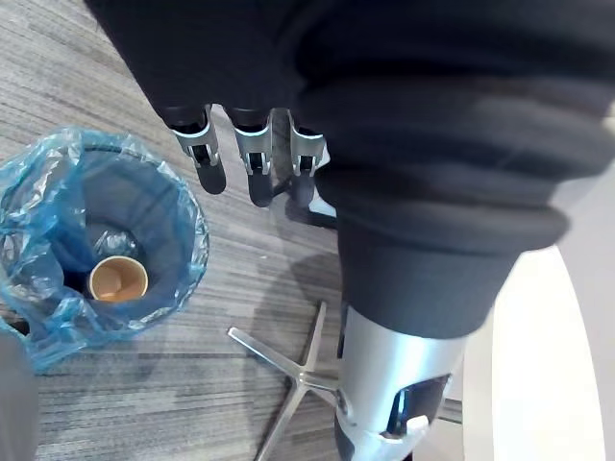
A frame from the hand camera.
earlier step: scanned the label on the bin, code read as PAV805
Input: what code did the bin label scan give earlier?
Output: it was PAV805
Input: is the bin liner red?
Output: no, it's blue
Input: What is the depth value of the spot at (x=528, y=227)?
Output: 0.056 meters
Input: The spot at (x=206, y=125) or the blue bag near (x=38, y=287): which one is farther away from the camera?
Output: the blue bag near (x=38, y=287)
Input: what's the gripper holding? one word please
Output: nothing
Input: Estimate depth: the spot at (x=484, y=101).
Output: 0.045 meters
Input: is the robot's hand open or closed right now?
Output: the hand looks open, with its fingers extended.
